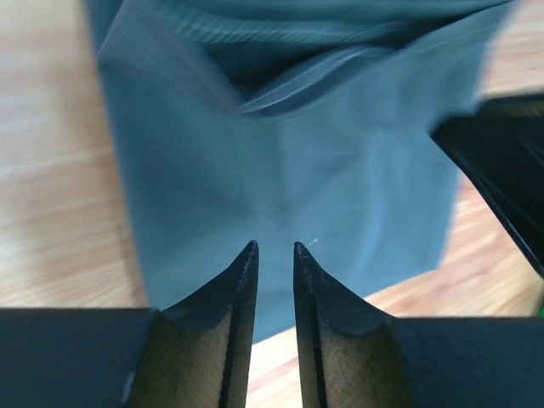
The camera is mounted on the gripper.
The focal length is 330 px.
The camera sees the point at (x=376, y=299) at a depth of 26.6 centimeters.
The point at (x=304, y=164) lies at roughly 17.5 centimeters from the camera.
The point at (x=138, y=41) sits 11.2 centimeters from the camera.
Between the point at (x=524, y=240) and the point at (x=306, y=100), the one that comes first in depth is the point at (x=524, y=240).
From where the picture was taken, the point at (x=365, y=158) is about 19.5 centimeters away.
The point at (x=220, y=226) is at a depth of 16.5 centimeters.
